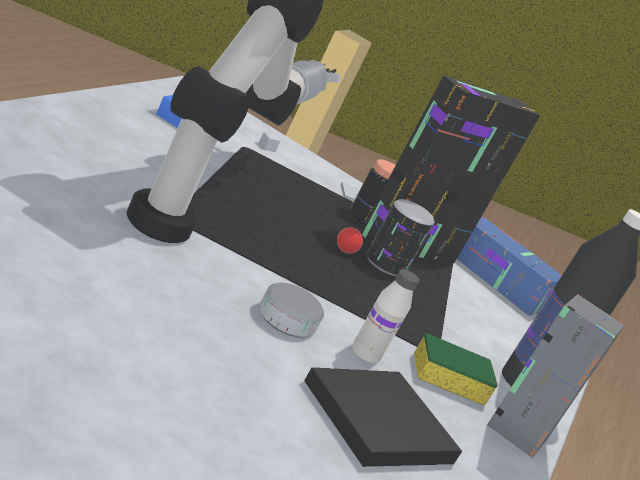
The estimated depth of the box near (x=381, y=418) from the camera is 1.19 m.
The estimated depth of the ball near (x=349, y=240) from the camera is 1.60 m.
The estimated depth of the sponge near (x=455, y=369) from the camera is 1.36 m.
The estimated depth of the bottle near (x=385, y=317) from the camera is 1.32 m.
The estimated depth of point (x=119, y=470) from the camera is 0.94 m.
